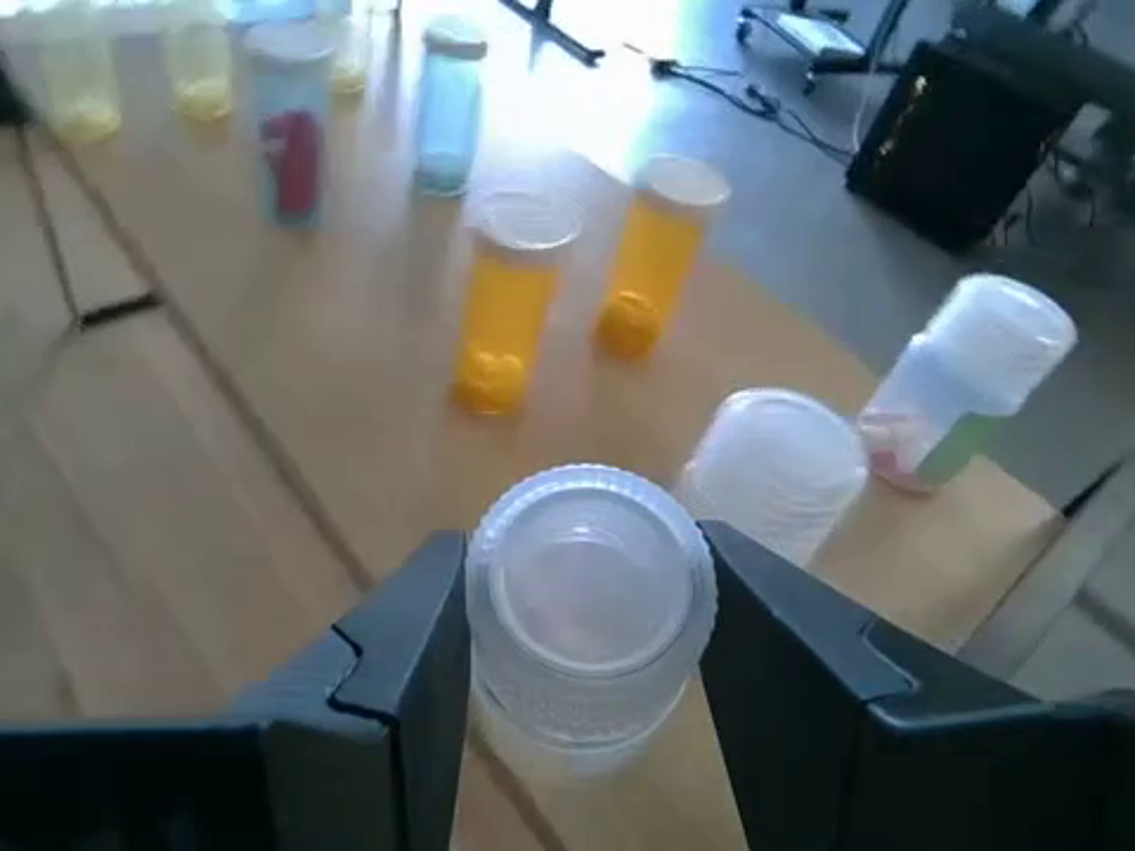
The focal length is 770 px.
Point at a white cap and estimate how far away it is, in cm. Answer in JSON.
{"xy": [452, 36], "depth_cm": 25.8}
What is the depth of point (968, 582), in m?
0.22
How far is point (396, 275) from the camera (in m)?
0.26
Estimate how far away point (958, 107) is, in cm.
218.1
